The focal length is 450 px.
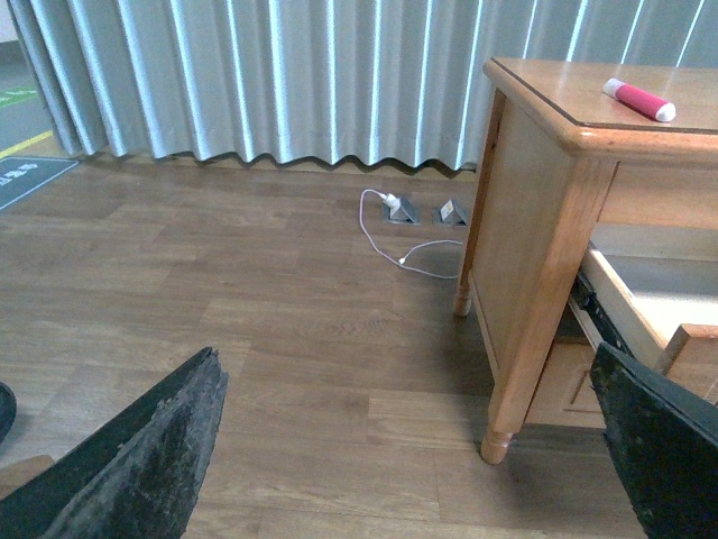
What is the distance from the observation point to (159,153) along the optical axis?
171.2cm

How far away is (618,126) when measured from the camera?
1.258 feet

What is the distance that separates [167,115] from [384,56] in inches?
32.46

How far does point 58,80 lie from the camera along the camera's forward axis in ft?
5.10

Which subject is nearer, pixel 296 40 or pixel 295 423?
pixel 295 423

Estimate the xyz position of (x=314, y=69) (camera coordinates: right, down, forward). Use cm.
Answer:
(-15.2, -71.5, 154.1)

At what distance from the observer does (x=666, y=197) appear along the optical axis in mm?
417

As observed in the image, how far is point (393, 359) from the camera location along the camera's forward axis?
2.908ft

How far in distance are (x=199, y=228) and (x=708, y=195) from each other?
1203 mm

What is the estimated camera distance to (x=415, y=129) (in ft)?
5.31

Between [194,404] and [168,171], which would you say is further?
[168,171]

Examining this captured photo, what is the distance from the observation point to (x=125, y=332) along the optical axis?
0.93 m

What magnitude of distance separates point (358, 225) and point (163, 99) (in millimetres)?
902

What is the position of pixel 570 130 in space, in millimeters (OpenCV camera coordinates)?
(185, -127, 388)

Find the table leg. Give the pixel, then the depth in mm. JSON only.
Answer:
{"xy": [527, 337], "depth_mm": 523}

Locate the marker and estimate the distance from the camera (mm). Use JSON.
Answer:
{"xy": [637, 99], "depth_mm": 429}

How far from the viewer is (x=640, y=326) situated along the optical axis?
372 mm

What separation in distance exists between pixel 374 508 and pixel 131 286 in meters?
0.77

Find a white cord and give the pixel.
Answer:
(376, 248)

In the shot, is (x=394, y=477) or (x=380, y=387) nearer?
(x=394, y=477)
